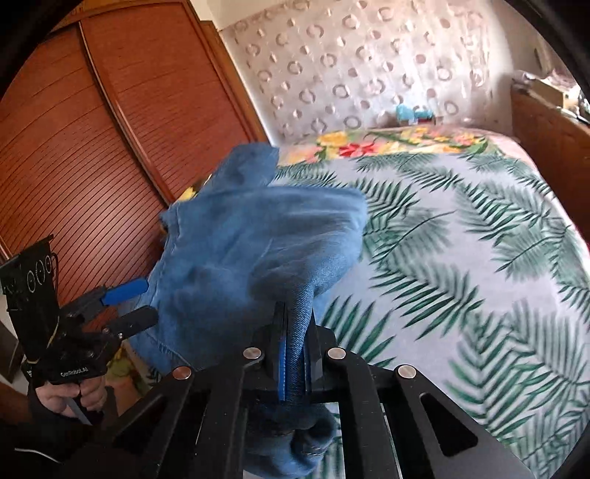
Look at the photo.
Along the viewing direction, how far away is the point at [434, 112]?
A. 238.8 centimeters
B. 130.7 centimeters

B. 130.7 centimeters

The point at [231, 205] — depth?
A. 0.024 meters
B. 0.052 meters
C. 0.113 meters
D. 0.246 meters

D. 0.246 meters

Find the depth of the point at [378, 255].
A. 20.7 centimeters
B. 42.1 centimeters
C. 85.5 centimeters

A. 20.7 centimeters

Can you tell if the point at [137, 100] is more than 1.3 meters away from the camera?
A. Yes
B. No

B. No

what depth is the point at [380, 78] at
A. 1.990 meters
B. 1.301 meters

B. 1.301 meters

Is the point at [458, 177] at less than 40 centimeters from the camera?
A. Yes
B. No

A. Yes

